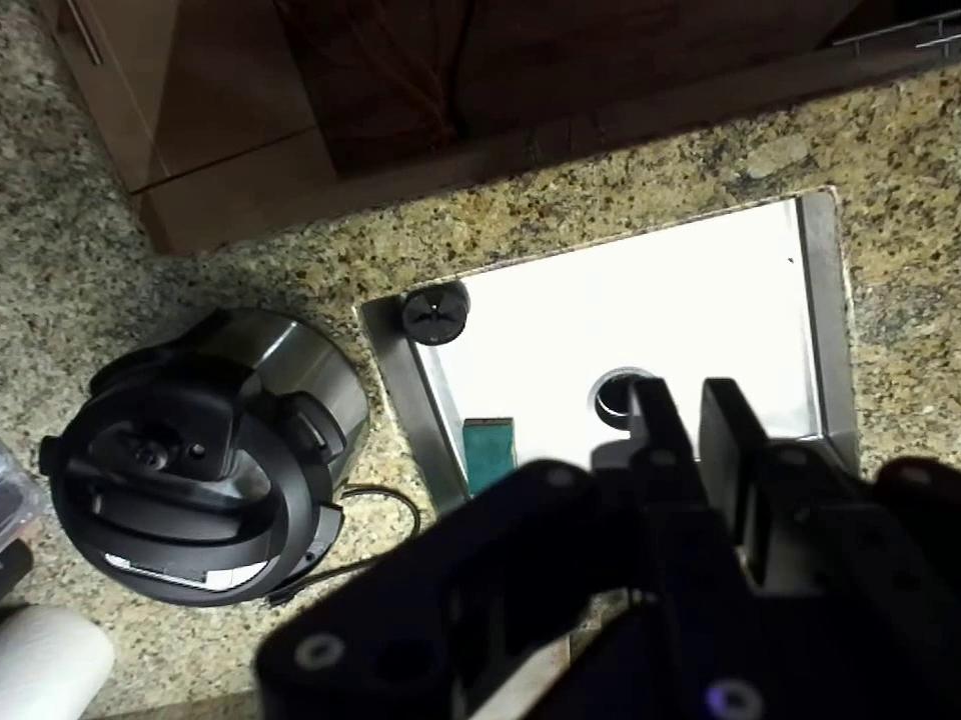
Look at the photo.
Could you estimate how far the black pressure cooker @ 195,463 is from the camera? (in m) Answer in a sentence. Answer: The estimated depth of the black pressure cooker @ 195,463 from the camera is 0.593 m.
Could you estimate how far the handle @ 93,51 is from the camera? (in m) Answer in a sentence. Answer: The estimated depth of the handle @ 93,51 from the camera is 0.785 m.
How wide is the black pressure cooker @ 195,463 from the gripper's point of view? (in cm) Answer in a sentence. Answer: Width-wise, the black pressure cooker @ 195,463 comes in at 30.1 cm.
